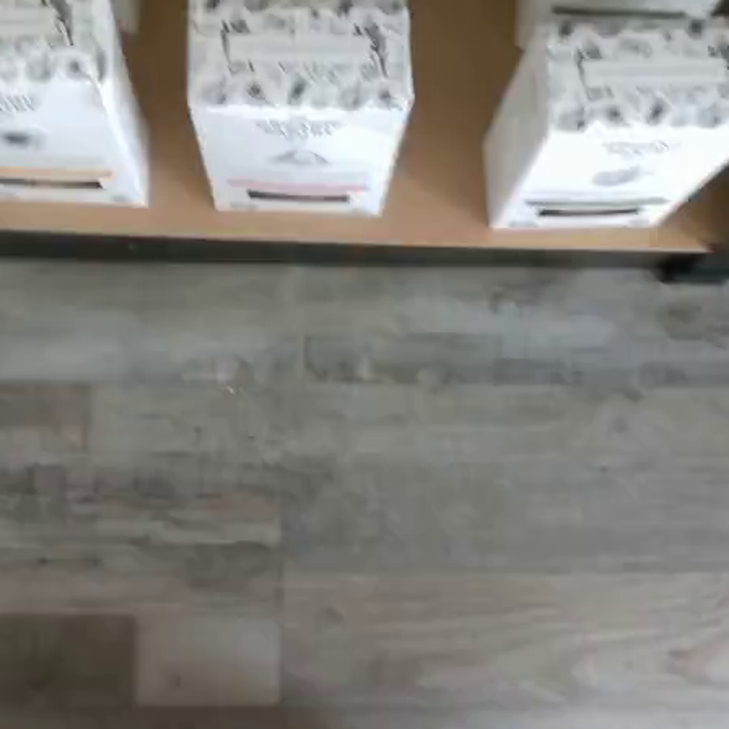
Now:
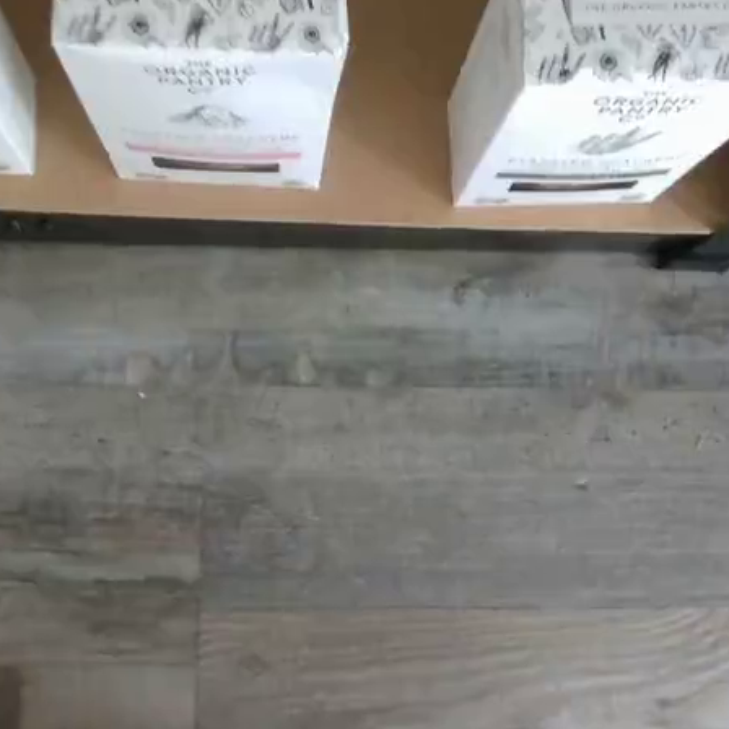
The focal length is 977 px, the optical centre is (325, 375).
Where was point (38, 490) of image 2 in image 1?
[146, 469]
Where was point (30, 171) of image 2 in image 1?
[144, 203]
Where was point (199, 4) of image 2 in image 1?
[299, 73]
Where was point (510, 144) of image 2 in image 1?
[537, 178]
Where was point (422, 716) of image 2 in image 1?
[468, 661]
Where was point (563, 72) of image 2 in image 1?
[580, 123]
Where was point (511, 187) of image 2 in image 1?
[539, 213]
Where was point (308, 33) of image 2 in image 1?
[382, 95]
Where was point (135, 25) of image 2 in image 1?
[251, 90]
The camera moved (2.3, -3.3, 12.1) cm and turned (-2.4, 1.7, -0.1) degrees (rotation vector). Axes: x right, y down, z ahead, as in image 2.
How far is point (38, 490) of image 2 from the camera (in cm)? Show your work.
Match in image 1: (146, 469)
Lens distortion: small
With the camera's turn undone = (146, 469) rotated by (2.4, -1.7, 0.1) degrees = (116, 428)
Disparity in x = 116 − 38 = 78 px
Pixels from centre = 116 − 325 = -209 px
Depth = (focal length × move right − pixels from centre × move ahead) / disparity = (977 × 2.3 − (-209) × 12.1) / 78 = (2247.1 − (-2528.9)) / 78 = 4776 / 78 = 61.2 cm
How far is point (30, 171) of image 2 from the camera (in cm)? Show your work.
Match in image 1: (144, 203)
Lens distortion: small
With the camera's turn undone = (144, 203) rotated by (2.4, -1.7, 0.1) degrees = (113, 159)
Disparity in x = 113 − 30 = 83 px
Pixels from centre = 113 − 325 = -212 px
Depth = (focal length × move right − pixels from centre × move ahead) / disparity = (977 × 2.3 − (-212) × 12.1) / 83 = (2247.1 − (-2565.2)) / 83 = 4812.3 / 83 = 58.0 cm
